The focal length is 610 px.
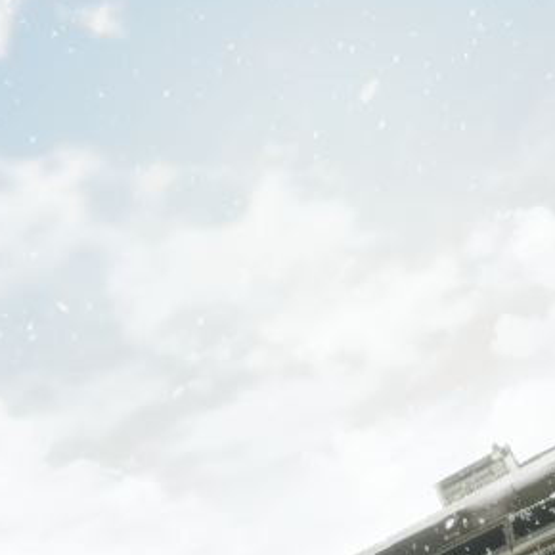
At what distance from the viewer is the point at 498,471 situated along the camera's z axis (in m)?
17.4

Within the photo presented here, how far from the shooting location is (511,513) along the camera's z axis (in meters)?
13.5

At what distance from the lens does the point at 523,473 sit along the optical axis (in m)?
14.5

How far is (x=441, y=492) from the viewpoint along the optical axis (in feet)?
60.0
